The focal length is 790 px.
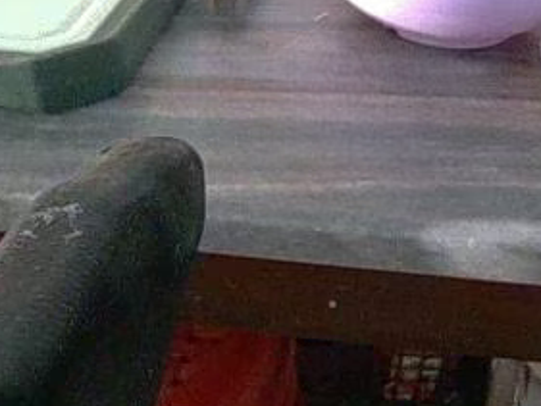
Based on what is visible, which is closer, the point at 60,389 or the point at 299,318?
the point at 60,389

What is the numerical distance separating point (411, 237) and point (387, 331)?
4.4 centimetres

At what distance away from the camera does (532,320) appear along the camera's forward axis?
0.801 feet

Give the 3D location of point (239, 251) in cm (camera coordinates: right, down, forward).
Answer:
(-0.9, 1.4, 24.6)

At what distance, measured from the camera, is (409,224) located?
233mm

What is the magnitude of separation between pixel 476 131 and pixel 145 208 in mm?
206

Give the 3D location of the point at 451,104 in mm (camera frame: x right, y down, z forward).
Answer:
(68, -37, 284)

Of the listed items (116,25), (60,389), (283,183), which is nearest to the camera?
(60,389)

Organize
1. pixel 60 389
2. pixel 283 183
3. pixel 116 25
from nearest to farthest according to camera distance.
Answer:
pixel 60 389, pixel 283 183, pixel 116 25

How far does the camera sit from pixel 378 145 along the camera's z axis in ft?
0.87

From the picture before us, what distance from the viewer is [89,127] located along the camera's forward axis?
27.7 cm

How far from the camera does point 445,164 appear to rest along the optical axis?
10.02 inches

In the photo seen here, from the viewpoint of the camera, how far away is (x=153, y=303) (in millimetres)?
85

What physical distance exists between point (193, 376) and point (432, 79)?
0.30 metres

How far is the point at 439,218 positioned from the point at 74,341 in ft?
0.59

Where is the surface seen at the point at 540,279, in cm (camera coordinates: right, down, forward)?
(8.3, 2.4, 23.1)

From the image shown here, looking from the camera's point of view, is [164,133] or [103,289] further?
[164,133]

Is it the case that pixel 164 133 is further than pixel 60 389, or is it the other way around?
pixel 164 133

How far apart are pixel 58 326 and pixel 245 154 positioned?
7.81 inches

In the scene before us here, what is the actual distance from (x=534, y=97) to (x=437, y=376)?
0.68 m

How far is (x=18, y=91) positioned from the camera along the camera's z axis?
276 mm

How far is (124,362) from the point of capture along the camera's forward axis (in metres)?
0.08

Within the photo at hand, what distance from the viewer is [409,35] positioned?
1.022ft
